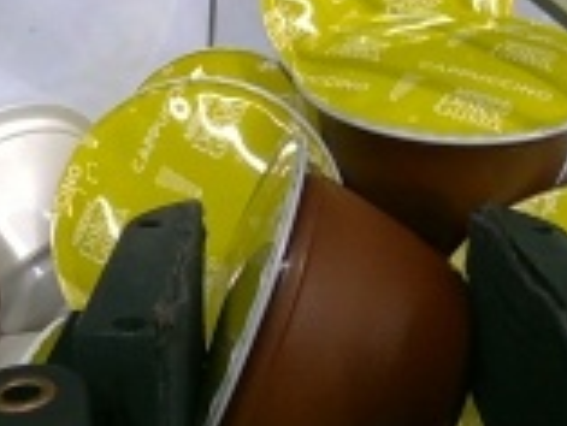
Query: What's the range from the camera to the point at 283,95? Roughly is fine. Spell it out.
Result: Fourteen centimetres.
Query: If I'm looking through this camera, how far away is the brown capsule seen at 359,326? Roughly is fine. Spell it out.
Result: Nine centimetres.
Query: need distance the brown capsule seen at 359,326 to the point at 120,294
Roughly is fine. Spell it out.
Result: Three centimetres.
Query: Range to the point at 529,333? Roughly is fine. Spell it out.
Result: Eight centimetres.
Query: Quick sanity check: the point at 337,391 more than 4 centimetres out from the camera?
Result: Yes.
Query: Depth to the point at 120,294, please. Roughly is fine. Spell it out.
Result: Eight centimetres.
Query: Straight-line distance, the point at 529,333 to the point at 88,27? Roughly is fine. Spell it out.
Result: Eighteen centimetres.
